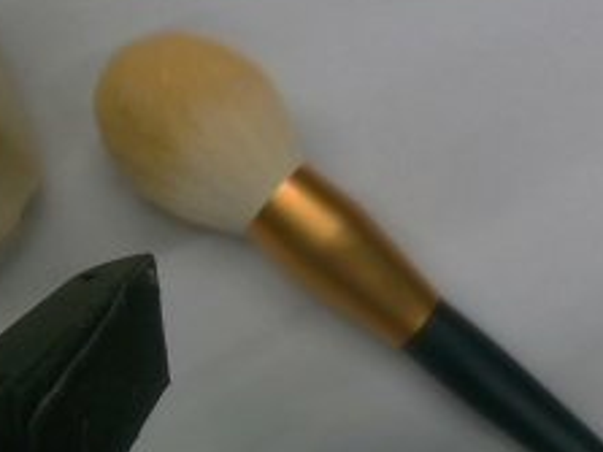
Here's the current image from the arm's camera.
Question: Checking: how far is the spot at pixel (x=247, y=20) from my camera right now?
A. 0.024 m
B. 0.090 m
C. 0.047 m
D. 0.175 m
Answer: D

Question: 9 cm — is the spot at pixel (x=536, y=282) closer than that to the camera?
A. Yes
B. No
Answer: B

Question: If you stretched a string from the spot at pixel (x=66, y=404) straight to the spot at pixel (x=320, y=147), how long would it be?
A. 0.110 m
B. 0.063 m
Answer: A

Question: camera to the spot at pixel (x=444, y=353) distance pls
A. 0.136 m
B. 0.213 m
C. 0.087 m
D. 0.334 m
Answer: A

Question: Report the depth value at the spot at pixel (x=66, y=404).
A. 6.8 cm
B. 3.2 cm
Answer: A

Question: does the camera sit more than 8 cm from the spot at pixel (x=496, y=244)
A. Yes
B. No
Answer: A

